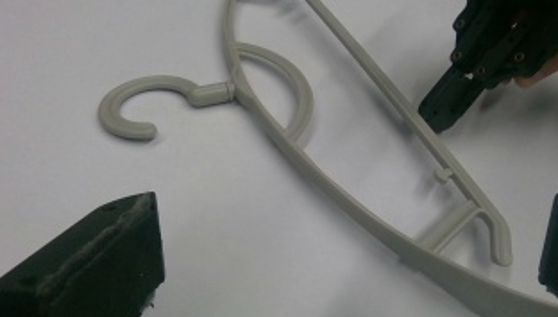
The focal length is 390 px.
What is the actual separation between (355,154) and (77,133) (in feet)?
0.56

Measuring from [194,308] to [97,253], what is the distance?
11.8 cm

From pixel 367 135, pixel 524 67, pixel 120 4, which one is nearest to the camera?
pixel 524 67

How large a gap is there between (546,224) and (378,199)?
0.341 feet

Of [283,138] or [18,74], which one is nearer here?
[283,138]

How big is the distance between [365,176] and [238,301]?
0.11 metres

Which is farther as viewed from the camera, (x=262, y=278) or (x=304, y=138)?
(x=304, y=138)

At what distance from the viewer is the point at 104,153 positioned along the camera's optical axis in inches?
9.40

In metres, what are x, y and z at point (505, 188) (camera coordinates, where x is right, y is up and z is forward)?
(0.146, -0.019, 0.236)

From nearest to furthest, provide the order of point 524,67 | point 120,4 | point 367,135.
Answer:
point 524,67 → point 367,135 → point 120,4

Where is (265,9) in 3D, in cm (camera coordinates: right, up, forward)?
(-1.1, 14.1, 38.2)

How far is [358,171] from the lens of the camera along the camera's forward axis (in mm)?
240

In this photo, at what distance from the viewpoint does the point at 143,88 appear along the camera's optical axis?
0.28m

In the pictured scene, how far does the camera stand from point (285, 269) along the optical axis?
0.19 metres

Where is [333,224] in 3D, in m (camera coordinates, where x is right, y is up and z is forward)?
(0.030, -0.037, 0.211)

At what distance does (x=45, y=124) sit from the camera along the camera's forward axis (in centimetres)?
25.2

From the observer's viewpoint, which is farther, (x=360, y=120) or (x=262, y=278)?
(x=360, y=120)

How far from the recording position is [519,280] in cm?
19.1

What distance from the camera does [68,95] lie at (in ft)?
0.90

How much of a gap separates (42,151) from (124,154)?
4.5 cm

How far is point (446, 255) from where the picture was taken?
0.20m

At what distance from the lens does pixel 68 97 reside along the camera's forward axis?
27.2 cm

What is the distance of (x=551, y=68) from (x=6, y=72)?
1.173ft
